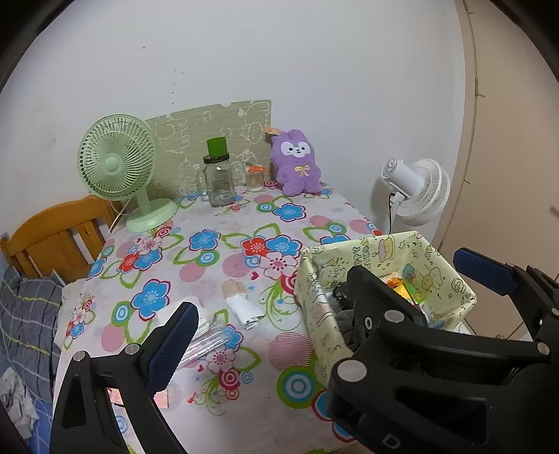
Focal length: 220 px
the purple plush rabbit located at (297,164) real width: 12.8 cm
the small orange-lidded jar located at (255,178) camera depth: 62.4 cm
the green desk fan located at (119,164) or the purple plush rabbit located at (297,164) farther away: the purple plush rabbit
